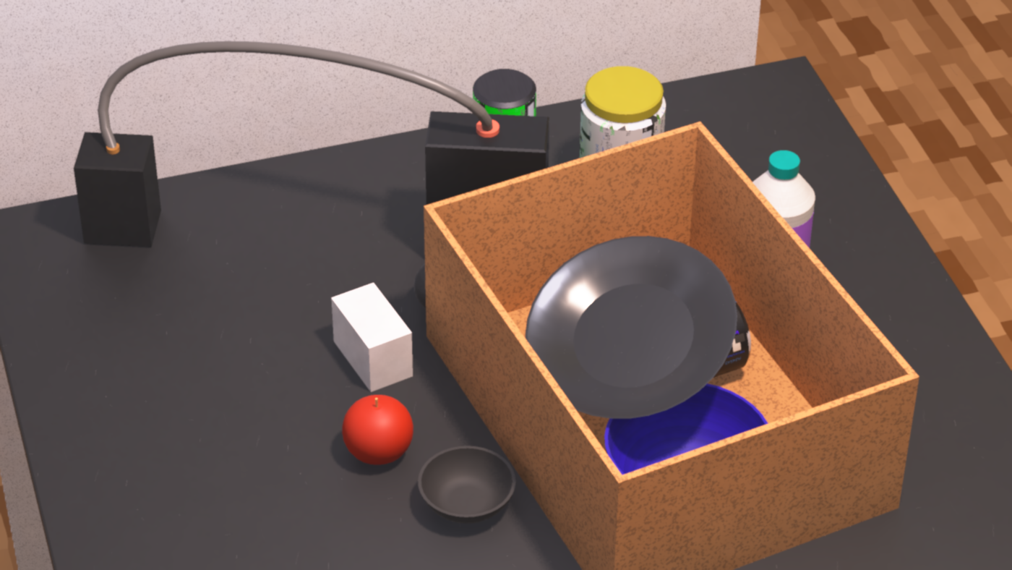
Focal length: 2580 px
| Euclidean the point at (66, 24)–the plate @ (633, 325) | 0.75m |
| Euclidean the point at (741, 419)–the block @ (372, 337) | 0.36m |
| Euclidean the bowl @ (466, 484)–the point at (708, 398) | 0.24m |
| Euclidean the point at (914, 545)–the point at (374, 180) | 0.73m |
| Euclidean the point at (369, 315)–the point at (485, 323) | 0.16m |
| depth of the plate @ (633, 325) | 2.44m |
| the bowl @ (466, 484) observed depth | 2.41m |
